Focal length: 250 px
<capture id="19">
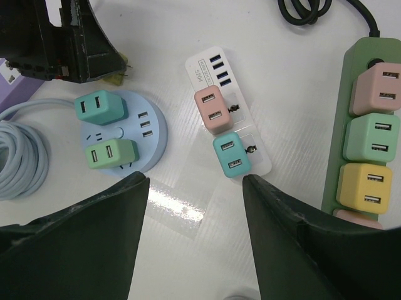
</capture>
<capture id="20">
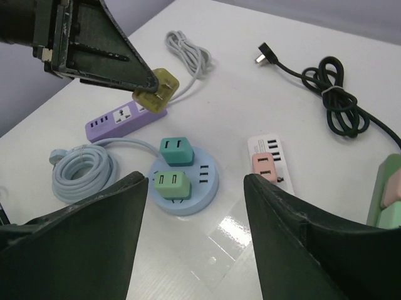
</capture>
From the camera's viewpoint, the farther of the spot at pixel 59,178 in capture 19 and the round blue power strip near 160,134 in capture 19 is the spot at pixel 59,178 in capture 19.
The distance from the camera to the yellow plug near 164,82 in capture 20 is twenty-four centimetres.
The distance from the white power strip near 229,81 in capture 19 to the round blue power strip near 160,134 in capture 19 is ten centimetres.
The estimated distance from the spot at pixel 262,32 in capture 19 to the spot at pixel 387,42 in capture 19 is thirteen centimetres.
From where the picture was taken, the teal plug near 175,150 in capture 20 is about thirty-four centimetres away.
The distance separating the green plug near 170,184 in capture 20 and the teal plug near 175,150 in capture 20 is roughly five centimetres.
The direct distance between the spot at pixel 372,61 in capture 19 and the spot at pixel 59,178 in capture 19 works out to forty-one centimetres.
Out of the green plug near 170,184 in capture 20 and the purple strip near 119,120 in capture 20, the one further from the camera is the purple strip.
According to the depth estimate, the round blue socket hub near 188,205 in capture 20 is thirty-four centimetres from the camera.
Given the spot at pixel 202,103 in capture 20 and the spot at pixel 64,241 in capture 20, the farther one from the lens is the spot at pixel 202,103 in capture 20.
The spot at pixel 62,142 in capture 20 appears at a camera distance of fifty-two centimetres.
